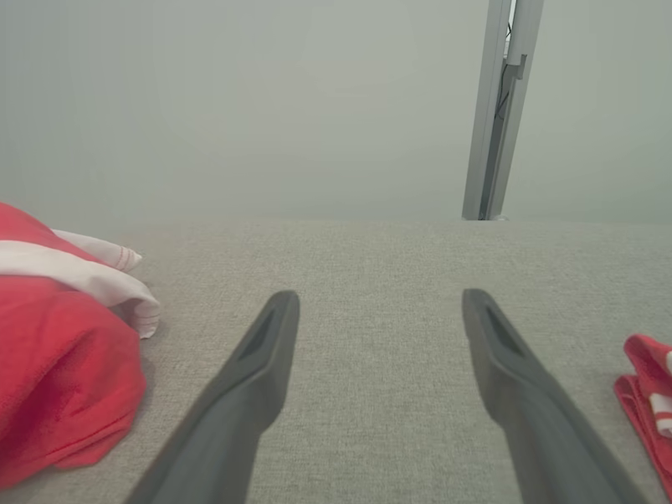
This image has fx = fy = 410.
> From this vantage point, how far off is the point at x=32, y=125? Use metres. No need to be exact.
The point at x=32, y=125 sits about 0.74 metres away.
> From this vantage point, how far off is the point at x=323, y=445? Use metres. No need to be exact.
The point at x=323, y=445 sits about 0.20 metres away.
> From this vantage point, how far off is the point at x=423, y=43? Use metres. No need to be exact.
The point at x=423, y=43 sits about 0.59 metres away.
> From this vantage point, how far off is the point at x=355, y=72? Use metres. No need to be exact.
The point at x=355, y=72 sits about 0.63 metres away.
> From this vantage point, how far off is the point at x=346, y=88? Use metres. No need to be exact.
The point at x=346, y=88 sits about 0.64 metres away.
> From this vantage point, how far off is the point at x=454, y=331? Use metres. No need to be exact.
The point at x=454, y=331 sits about 0.26 metres away.
